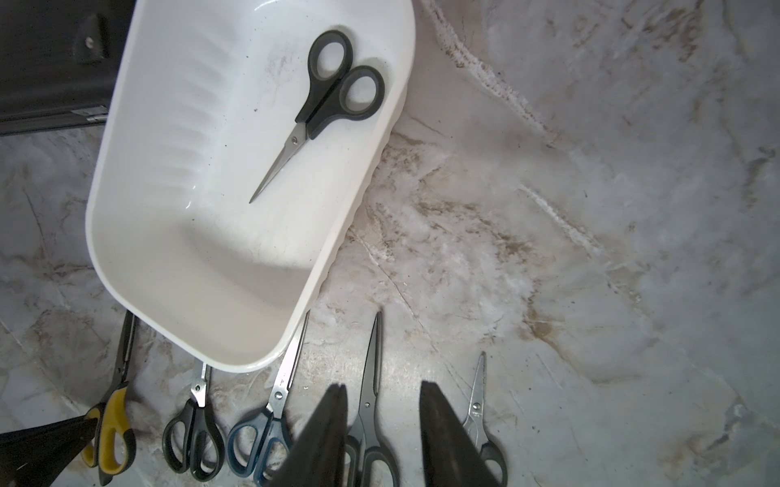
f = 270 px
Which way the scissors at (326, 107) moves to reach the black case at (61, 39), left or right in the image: left.
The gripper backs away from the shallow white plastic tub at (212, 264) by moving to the right.
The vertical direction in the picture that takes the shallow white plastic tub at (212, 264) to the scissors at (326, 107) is up.
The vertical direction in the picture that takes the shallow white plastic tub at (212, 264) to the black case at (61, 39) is up.
